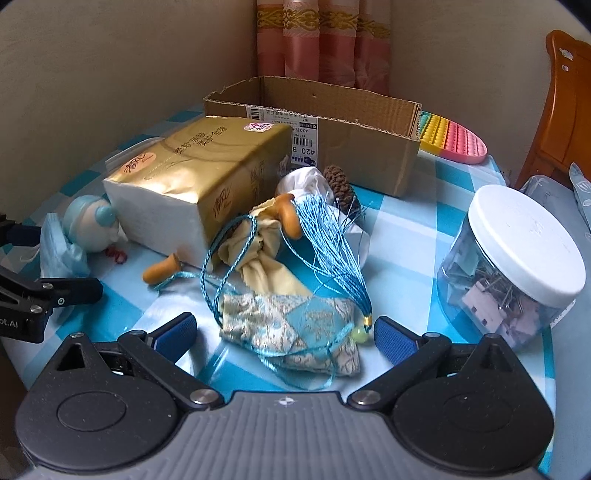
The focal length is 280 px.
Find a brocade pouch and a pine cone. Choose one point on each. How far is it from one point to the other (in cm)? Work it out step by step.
Brocade pouch: pixel (296, 332), depth ≈ 12.9 cm
Pine cone: pixel (340, 184), depth ≈ 19.7 cm
Offset in the image plane ≈ 9.6 cm
Depth offset = 19.7 - 12.9 = 6.8 cm
Straight-line distance = √(offset in the image plane² + depth offset²) = √(9.6² + 6.8²) = 11.8 cm
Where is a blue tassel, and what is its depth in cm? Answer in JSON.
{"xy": [332, 251], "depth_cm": 16.0}
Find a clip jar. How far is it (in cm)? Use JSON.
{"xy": [517, 258], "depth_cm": 10.2}
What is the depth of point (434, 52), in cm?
71.2
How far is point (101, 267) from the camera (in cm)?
18.3
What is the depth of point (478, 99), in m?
0.751
